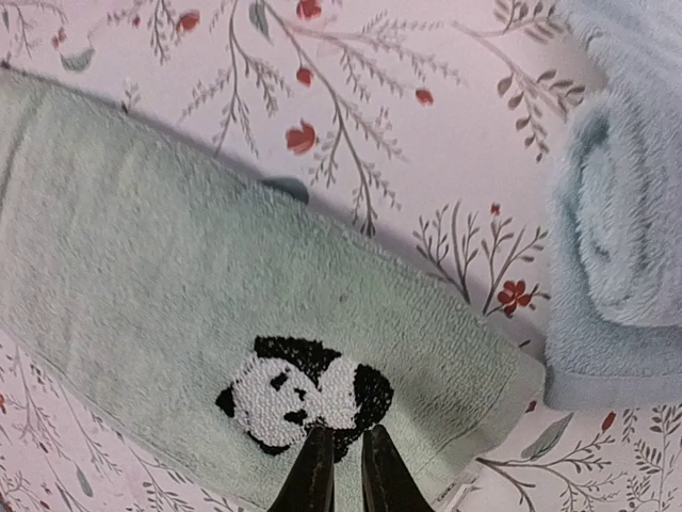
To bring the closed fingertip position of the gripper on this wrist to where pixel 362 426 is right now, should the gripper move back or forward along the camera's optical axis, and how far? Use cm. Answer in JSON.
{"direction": "forward", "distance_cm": 3.4}

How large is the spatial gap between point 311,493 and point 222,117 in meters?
0.125

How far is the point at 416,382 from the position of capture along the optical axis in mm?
125

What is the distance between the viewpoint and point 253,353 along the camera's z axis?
12.9 cm

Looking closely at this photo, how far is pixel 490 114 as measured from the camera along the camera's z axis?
0.390ft

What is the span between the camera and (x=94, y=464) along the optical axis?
0.480 feet

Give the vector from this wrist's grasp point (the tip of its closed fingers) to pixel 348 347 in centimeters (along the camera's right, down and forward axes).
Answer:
(0.1, -1.9, 3.3)

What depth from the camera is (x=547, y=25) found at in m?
0.113

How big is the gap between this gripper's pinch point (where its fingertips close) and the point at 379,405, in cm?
3.6

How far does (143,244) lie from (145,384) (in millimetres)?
60

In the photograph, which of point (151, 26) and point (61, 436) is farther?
point (61, 436)

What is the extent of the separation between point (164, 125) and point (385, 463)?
139 millimetres

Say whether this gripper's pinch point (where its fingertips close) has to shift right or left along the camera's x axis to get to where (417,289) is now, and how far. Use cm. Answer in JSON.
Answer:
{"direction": "right", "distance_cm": 2.4}

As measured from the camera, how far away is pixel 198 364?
5.13 inches

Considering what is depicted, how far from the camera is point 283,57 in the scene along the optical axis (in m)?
0.123

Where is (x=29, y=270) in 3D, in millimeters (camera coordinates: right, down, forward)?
(-154, 8, 132)

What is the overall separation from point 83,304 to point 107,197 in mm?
49

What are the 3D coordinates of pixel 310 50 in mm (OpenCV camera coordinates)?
(-12, -76, 122)

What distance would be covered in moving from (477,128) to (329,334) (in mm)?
91

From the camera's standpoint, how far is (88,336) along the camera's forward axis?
0.133m

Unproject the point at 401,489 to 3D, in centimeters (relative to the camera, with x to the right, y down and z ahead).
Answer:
(1.2, 4.7, 6.2)

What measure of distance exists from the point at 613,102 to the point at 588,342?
0.080 metres

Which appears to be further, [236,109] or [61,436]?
[61,436]

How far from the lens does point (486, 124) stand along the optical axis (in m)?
0.119
